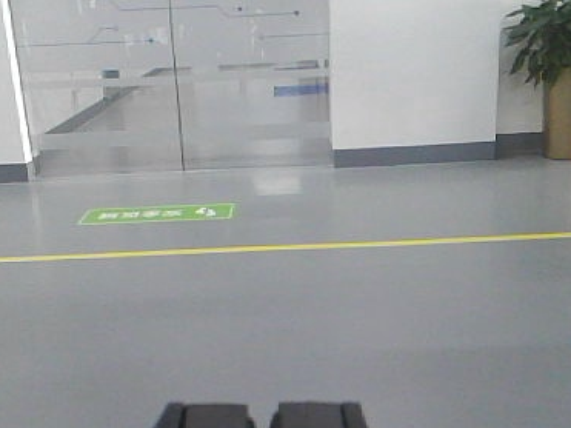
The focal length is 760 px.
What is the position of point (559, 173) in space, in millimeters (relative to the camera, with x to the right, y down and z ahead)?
(1393, -206, 3979)

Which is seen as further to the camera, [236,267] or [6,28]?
[6,28]

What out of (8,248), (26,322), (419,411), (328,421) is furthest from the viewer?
(8,248)

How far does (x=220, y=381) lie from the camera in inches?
79.76

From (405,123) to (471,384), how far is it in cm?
252.5

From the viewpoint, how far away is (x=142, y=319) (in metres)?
2.43

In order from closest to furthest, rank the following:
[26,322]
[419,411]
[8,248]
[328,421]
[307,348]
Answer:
[328,421] < [419,411] < [307,348] < [26,322] < [8,248]

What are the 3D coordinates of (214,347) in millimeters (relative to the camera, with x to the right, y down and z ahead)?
(-207, 391, 2213)

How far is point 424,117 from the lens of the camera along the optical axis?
14.095 ft

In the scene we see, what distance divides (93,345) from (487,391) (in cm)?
113.1

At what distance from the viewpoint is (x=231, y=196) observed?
3.83 metres

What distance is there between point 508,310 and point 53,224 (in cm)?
211.7

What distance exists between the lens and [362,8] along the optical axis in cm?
414.0

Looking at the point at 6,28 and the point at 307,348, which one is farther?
the point at 6,28

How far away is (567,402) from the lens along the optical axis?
1.87 m

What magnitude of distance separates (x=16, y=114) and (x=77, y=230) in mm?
1172

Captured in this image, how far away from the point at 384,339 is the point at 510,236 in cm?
106.9

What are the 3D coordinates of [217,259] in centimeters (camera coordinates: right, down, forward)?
(-26.3, 17.7, 294.6)

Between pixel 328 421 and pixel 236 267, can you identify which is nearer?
pixel 328 421

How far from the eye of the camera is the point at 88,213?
12.026 feet

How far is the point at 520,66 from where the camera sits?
4243mm

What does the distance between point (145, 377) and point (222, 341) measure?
291mm

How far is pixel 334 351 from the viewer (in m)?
2.16
